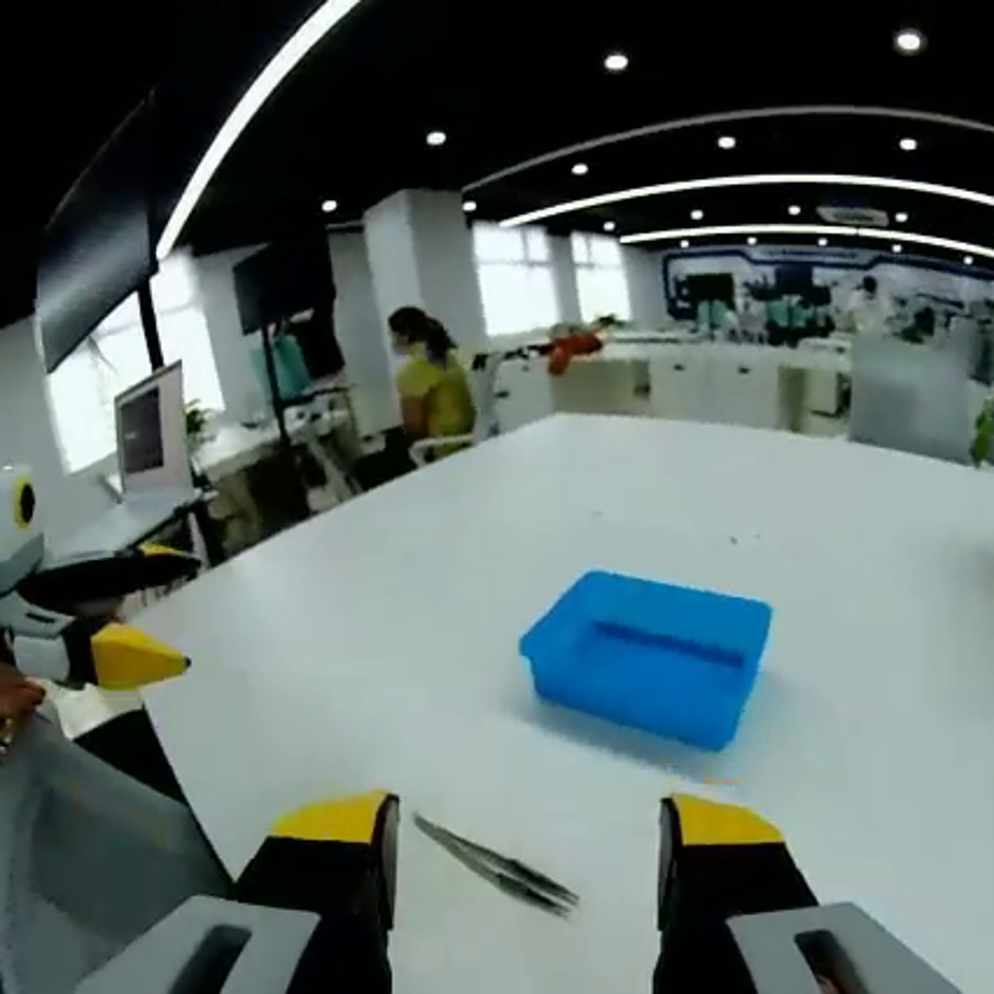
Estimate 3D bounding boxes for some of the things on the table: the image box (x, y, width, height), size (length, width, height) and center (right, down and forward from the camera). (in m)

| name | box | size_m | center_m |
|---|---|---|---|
| blue plastic tray | [520, 569, 252, 182] | [0.170, 0.128, 0.052] | [0.115, 0.118, 0.350] |

